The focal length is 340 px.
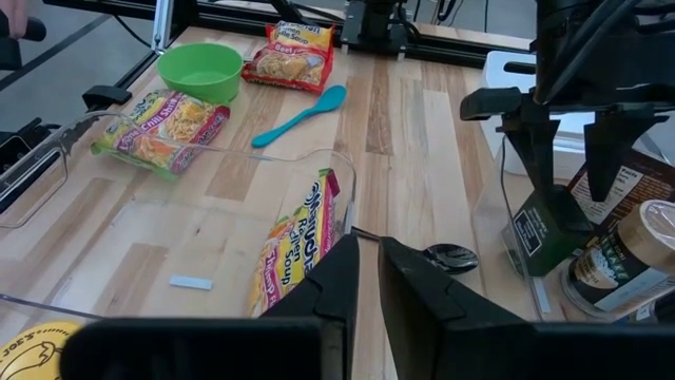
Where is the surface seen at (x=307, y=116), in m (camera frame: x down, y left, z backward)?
(-0.109, 0.044, -0.506)

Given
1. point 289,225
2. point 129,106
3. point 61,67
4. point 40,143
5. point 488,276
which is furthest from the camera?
point 61,67

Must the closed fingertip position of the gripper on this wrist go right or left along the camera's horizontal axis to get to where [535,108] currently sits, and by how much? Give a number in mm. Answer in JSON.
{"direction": "right", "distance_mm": 149}

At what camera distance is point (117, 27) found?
7.945 ft

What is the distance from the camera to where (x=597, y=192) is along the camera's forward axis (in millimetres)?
301

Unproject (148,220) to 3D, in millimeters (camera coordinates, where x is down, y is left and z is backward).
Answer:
(31, 200, -361)

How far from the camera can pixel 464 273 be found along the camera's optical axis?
356 mm

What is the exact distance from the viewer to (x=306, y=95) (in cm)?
54.3

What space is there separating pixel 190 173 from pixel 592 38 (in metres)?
0.401

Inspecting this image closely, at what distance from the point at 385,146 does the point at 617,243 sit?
27.8 cm

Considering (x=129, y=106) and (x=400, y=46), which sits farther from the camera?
(x=400, y=46)

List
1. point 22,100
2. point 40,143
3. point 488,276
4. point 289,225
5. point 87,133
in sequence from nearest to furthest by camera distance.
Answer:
point 289,225 < point 488,276 < point 40,143 < point 87,133 < point 22,100

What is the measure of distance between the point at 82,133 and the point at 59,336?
34.9cm

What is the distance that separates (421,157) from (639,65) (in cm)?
25.9

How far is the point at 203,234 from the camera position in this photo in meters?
0.356

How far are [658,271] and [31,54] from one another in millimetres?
2937

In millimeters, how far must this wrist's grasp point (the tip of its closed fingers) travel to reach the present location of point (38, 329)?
195

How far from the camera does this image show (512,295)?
0.345m

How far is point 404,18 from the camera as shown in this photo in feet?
2.158

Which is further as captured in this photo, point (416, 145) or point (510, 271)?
point (416, 145)

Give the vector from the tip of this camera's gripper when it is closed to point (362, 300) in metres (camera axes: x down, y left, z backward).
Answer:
(0.086, -0.013, -0.217)

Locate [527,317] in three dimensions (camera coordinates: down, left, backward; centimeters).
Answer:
(12.3, -18.5, -33.0)

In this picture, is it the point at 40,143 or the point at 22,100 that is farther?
the point at 22,100

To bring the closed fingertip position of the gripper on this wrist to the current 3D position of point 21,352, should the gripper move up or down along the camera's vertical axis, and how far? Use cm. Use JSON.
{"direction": "down", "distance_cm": 6.4}

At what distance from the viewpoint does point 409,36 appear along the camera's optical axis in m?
0.666

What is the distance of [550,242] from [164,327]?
35.6cm

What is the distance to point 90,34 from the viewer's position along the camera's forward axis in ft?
7.602
